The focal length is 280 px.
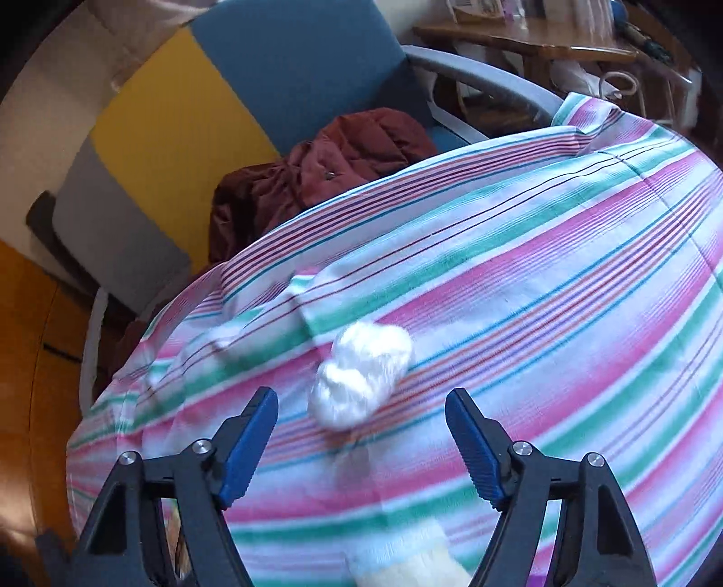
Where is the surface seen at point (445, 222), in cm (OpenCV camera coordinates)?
(6.2, -6.8, 18.7)

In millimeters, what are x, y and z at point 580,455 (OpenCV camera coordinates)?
(123, 78, 103)

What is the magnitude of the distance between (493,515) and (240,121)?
716 mm

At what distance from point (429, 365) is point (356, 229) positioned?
0.371 ft

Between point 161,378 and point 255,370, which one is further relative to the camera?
point 161,378

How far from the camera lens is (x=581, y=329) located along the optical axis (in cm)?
12.8

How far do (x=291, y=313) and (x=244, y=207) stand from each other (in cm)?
24.8

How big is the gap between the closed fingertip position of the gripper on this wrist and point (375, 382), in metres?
0.01

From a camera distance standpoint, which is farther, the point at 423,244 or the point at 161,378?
the point at 161,378

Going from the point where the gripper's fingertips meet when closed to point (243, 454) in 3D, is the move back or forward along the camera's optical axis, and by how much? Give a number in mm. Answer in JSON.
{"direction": "back", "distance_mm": 55}

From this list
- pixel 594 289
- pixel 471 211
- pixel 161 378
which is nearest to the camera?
pixel 594 289

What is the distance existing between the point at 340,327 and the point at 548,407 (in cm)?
13.9

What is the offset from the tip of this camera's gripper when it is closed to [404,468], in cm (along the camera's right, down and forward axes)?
(2.4, 5.0, 1.1)

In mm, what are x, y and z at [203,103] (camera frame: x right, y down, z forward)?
(-338, -458, 394)

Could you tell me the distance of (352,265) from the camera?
0.19 metres

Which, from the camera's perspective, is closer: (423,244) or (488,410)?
(488,410)

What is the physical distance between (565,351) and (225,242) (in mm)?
403

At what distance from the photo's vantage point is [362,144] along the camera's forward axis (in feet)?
1.26

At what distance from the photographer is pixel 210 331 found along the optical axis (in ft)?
0.67

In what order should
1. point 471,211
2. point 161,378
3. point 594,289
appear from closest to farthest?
point 594,289, point 471,211, point 161,378

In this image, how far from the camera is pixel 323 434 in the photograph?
6.50 inches

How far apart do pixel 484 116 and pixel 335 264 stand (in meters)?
1.02

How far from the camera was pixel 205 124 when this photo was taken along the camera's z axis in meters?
0.43

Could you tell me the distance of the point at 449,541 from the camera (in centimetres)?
11.2

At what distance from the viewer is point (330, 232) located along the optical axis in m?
0.21

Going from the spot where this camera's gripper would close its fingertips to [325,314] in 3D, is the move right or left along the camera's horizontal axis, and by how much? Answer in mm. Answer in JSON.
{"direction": "left", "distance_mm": 24}

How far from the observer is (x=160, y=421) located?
219 millimetres
